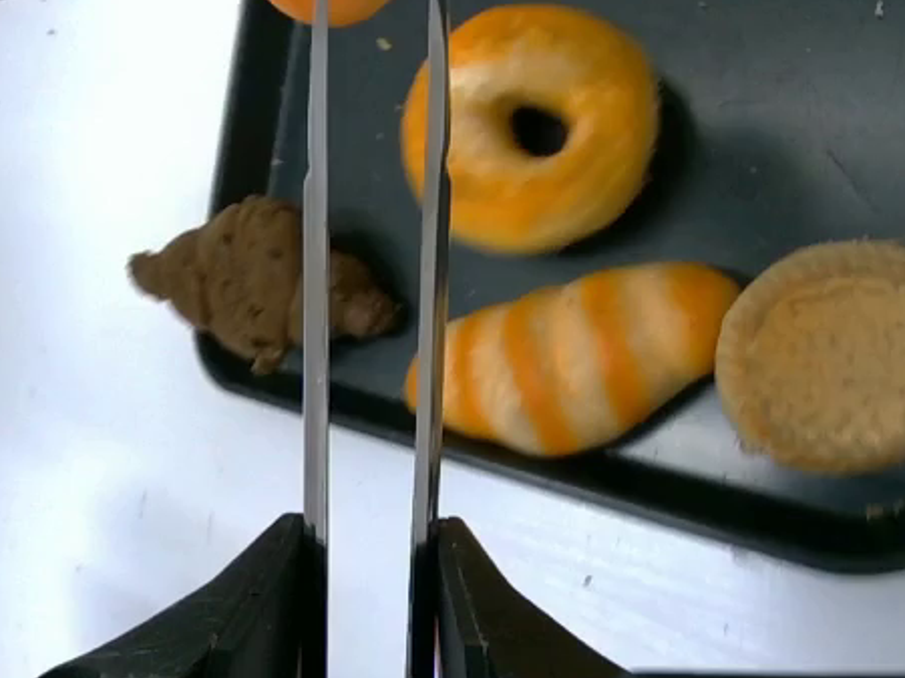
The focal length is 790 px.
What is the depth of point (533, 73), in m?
0.26
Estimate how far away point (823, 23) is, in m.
0.24
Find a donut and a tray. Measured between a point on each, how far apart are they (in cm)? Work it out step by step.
Donut: at (537, 71), depth ≈ 25.6 cm
Tray: at (847, 91), depth ≈ 24.1 cm
Difference in the image plane ≈ 9.4 cm
Depth difference = 25.6 − 24.1 = 1.5 cm
Total distance = √(difference in the image plane² + depth difference²) = √(9.4² + 1.5²) = 9.5 cm
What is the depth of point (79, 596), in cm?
51.4
